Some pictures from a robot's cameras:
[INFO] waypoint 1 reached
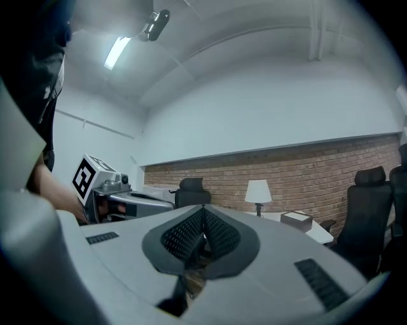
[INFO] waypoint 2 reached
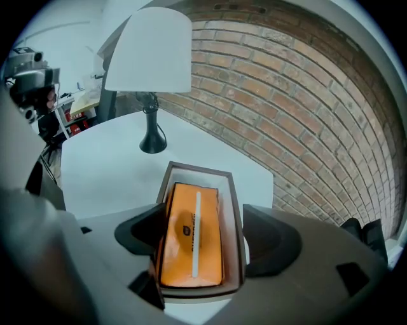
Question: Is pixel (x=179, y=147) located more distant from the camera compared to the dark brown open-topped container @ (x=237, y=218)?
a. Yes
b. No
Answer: a.

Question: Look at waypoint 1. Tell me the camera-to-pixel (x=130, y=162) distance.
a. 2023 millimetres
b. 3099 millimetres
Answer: a.

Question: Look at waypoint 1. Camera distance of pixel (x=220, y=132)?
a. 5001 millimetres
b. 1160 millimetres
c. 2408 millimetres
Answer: b.

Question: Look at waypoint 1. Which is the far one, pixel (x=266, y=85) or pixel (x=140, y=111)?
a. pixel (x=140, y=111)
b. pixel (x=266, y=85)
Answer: a.

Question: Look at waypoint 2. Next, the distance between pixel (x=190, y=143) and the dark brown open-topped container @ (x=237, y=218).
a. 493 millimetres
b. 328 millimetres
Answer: b.

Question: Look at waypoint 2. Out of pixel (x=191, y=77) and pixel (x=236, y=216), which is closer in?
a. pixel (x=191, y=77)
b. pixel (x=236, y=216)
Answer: b.

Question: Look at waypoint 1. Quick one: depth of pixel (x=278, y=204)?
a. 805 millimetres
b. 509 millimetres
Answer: a.

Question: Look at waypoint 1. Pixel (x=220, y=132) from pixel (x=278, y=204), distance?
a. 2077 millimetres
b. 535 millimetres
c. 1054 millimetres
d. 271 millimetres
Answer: c.

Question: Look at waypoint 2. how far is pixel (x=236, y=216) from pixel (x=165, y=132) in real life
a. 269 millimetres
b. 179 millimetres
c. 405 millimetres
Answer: c.

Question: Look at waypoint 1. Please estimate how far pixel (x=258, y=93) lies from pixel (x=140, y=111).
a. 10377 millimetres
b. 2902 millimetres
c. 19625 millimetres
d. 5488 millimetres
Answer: b.

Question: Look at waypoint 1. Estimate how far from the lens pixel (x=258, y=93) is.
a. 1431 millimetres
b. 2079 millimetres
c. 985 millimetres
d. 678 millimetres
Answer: c.

